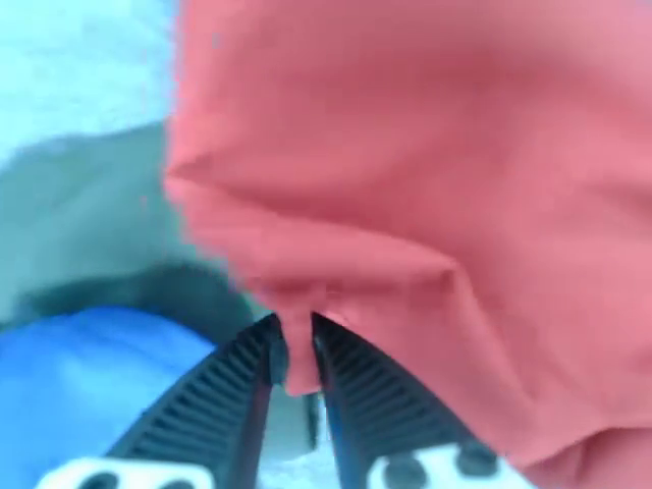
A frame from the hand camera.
> So how far away from us is the spot at pixel <205, 143> in this picture, in centimeters?
12.9
> Of the spot at pixel <356, 417> and the spot at pixel <147, 223>, which sits deeper in the scene?
spot at pixel <147, 223>
> Roughly how far is the spot at pixel <460, 28> from the spot at pixel <198, 310> in the actual scene, in centimeters?
11.7
> How far into the scene is the spot at pixel <182, 268>, counting from the camera, in centimeters?
15.0
> For the spot at pixel <198, 310> and the spot at pixel <460, 28>, how much farther from the camera is the first, in centimeters?
2.7
> How far are the red shirt at <428, 182> and the spot at pixel <356, 417> from each other, in centimeters?
7.7
> please estimate depth for the spot at pixel <476, 185>
Measure in centimeters.
14.1
